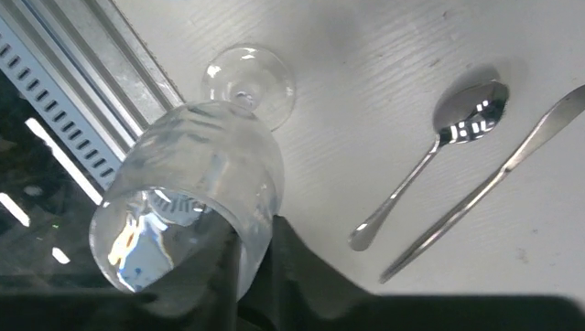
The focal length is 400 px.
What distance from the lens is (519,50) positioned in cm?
25.3

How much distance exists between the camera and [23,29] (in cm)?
29.5

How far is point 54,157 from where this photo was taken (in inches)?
13.94

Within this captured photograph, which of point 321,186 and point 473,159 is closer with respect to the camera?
point 473,159

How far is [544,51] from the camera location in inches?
9.91

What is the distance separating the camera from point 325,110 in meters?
0.289

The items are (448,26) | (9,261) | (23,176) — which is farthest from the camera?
(9,261)

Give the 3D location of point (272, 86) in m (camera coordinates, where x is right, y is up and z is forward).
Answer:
(-0.016, 0.058, 0.287)

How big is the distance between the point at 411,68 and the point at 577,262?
0.205 metres

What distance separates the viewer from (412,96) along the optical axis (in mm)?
276

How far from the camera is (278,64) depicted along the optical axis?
10.97 inches

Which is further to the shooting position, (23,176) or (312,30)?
(23,176)

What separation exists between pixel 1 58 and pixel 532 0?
39.1 centimetres

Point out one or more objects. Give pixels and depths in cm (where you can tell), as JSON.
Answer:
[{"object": "spoon", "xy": [441, 140], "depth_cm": 28.4}, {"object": "glass", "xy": [200, 171]}, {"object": "knife", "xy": [526, 147], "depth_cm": 28.2}]

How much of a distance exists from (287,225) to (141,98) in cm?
23.0

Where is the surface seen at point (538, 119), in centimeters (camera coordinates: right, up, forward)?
(16.0, 3.0, 27.2)

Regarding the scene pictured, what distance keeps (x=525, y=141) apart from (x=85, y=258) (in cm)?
43.3

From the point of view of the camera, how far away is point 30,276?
0.456m
